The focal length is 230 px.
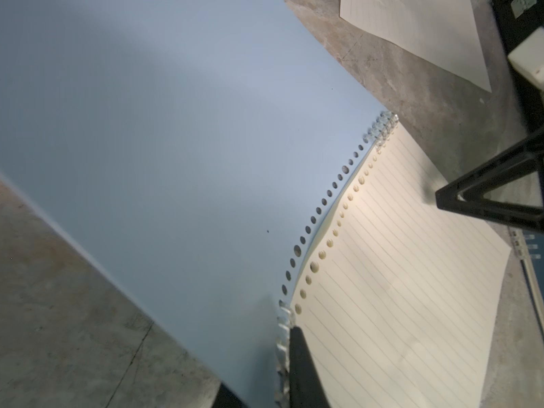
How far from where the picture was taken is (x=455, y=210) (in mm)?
185

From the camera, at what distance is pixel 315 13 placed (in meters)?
0.230

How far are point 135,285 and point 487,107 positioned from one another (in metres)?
0.427

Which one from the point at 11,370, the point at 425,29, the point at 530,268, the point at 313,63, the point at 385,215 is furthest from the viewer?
the point at 425,29

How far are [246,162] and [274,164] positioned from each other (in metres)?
0.019

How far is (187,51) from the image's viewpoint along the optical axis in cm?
15.1

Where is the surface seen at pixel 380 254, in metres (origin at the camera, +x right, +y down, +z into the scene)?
(0.080, 0.035, 0.170)

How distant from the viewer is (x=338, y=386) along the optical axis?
0.136 m

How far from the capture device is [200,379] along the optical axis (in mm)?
122

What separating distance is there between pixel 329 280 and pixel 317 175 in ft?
0.223

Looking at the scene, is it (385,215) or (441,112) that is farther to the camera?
(441,112)

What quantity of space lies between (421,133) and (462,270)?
129mm

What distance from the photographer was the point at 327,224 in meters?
0.159

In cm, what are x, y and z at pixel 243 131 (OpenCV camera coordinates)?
(-1.9, -4.4, 15.0)

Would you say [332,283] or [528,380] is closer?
[332,283]

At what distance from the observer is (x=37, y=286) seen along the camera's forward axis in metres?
0.109

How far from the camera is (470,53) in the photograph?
1.065 feet
